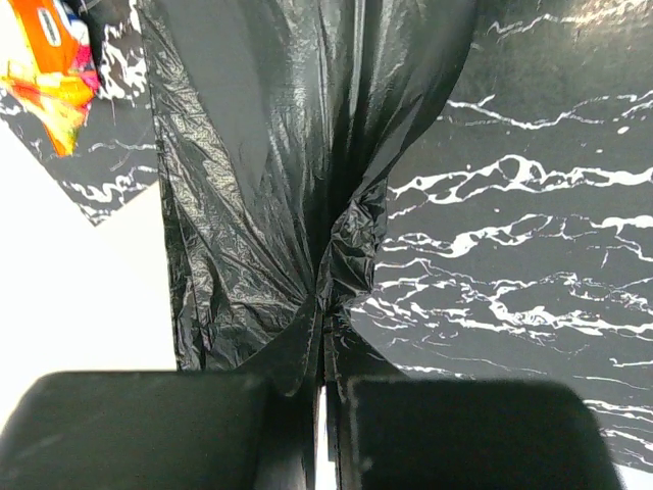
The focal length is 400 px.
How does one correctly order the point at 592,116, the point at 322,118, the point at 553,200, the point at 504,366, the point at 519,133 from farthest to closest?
the point at 504,366 > the point at 553,200 > the point at 519,133 > the point at 592,116 > the point at 322,118

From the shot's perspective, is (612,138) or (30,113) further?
(30,113)

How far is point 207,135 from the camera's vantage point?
18.5 centimetres

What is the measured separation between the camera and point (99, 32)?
0.32 m

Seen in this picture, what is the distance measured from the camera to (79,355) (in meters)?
0.58

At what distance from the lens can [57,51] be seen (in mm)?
297

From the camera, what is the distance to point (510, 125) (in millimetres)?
233

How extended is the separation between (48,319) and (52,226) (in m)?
0.13

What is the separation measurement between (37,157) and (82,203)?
0.08 m

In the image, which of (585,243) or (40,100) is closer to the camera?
(585,243)

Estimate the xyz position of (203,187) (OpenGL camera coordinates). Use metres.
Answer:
(-0.060, 0.030, -0.191)

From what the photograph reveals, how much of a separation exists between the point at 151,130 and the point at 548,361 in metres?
0.43

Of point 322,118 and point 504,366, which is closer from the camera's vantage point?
point 322,118

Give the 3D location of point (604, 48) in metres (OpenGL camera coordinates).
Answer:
(0.133, 0.096, -0.189)

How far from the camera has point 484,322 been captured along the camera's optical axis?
36.5 cm

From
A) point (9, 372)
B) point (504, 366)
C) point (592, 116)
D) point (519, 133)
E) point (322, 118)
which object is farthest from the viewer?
point (9, 372)

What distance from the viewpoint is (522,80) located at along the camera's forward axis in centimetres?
21.4

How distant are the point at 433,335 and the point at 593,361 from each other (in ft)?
0.46

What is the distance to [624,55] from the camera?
18.8cm

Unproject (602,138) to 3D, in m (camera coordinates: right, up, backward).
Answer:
(0.151, 0.061, -0.217)

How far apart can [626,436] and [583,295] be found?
0.694 feet

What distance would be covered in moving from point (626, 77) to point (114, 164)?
46.1 centimetres

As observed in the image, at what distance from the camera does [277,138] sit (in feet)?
0.57
